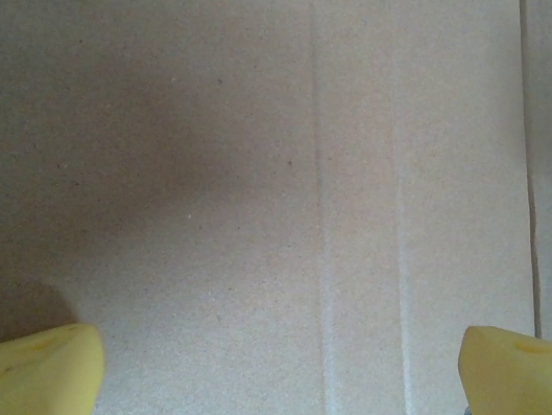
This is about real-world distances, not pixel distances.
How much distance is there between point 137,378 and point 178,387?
13 mm

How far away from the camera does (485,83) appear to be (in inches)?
10.20

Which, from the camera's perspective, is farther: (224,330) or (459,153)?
(459,153)

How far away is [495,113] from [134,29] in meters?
0.244

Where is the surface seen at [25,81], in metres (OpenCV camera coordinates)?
(-0.057, -0.029, 0.093)

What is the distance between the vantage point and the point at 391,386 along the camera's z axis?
0.184 meters

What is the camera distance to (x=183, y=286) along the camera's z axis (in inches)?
4.67

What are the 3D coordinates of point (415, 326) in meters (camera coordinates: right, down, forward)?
(0.066, 0.056, 0.197)

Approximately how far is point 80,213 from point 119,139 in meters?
0.021

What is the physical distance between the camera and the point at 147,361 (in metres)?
0.112

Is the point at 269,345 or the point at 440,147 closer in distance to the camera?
the point at 269,345

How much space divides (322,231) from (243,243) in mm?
37

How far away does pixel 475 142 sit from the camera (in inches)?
9.81

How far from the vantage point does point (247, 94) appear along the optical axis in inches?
5.27

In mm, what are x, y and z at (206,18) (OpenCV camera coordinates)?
(-21, -58, 124)

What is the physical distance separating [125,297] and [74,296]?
13 mm

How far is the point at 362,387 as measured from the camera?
0.560 ft

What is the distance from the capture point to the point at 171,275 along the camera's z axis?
0.117 metres

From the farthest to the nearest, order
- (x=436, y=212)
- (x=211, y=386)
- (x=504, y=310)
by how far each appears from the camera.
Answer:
(x=504, y=310), (x=436, y=212), (x=211, y=386)

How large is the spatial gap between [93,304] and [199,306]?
0.031 meters

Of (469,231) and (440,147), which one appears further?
(469,231)

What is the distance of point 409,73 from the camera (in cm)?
19.8

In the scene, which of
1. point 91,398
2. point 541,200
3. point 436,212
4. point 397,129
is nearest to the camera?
point 91,398
